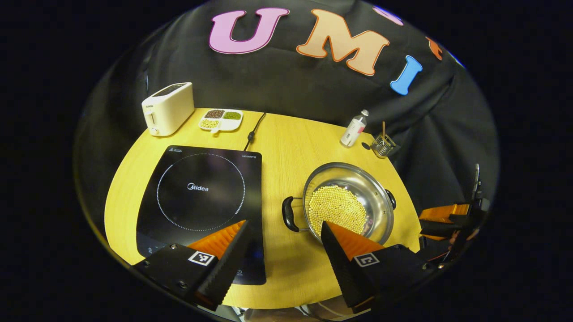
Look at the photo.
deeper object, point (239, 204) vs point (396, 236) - Point (396, 236)
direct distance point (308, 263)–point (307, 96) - 608 mm
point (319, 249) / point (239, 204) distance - 193 mm
